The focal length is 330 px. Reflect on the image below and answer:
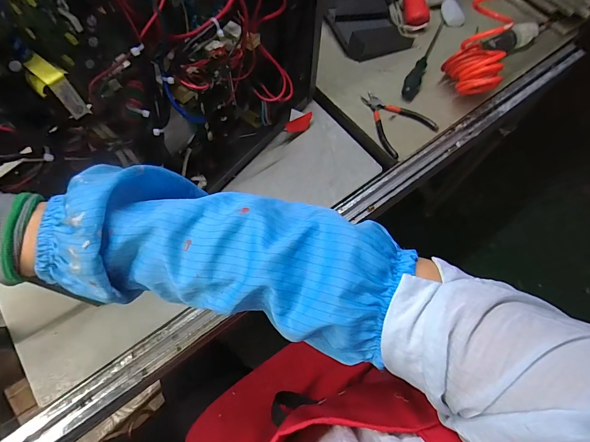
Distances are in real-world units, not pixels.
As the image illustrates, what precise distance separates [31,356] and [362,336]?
18.57 inches

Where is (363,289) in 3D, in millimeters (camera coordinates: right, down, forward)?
(41, 41, 196)

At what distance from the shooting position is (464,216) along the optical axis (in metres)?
1.556

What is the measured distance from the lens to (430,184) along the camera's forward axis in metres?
1.477

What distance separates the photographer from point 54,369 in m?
0.436

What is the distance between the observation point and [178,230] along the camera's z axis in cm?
22.4

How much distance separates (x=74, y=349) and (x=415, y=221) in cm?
155.0

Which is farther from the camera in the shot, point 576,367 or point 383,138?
point 383,138

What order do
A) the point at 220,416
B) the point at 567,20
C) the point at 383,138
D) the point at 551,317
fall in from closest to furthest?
the point at 551,317, the point at 220,416, the point at 383,138, the point at 567,20

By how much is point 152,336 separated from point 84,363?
9.1cm

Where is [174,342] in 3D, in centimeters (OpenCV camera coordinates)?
(-17.0, 17.2, 46.4)

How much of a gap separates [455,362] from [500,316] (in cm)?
3.4

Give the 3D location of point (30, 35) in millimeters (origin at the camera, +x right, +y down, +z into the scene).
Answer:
(-232, -162, 287)

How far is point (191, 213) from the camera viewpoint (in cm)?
23.0

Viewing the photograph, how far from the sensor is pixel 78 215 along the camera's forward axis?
0.207 m

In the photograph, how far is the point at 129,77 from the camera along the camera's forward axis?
0.374 meters

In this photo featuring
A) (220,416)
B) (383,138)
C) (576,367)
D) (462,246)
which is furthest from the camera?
(462,246)

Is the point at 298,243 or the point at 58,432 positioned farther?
the point at 58,432

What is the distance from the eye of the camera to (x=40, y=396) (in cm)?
42.1

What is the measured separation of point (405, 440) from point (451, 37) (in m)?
0.834

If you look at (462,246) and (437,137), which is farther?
(462,246)

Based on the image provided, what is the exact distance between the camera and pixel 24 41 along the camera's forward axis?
11.15 inches

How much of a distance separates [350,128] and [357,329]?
501 millimetres
